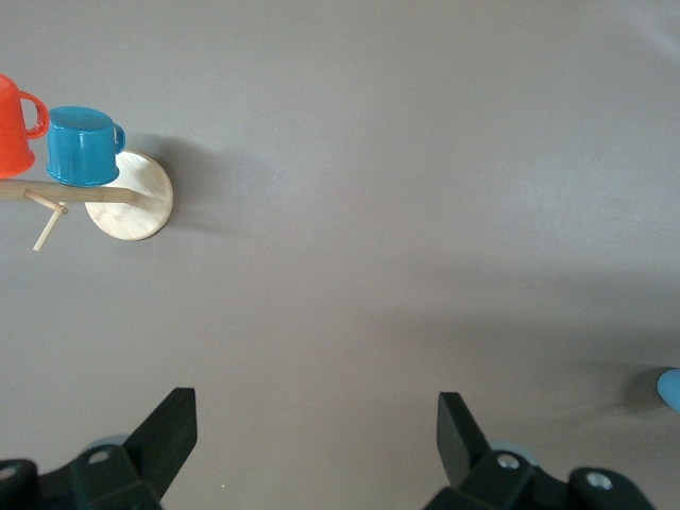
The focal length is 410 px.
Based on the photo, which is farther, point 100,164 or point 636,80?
point 636,80

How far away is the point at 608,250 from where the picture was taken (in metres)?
0.597

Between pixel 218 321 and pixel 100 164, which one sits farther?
pixel 218 321

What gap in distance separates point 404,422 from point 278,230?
355mm

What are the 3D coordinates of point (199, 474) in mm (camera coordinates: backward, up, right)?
(-663, -349, -234)

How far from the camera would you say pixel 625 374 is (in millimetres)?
620

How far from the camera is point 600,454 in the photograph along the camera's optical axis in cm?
63.7

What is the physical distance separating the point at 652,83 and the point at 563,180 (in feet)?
0.568

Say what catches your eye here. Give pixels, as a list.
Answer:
- blue cup (668, 390)

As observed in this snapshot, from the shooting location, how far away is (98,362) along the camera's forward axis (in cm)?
64.3

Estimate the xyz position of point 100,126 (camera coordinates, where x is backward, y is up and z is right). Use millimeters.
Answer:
(-456, 148, -272)

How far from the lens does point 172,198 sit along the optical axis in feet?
1.977

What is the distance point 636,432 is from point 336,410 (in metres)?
0.466

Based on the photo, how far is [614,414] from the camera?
0.628 metres

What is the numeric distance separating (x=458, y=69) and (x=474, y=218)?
209 mm

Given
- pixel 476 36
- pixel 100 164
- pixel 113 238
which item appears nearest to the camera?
pixel 100 164

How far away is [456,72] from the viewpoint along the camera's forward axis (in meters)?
0.571

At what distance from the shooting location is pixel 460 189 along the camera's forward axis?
1.944ft
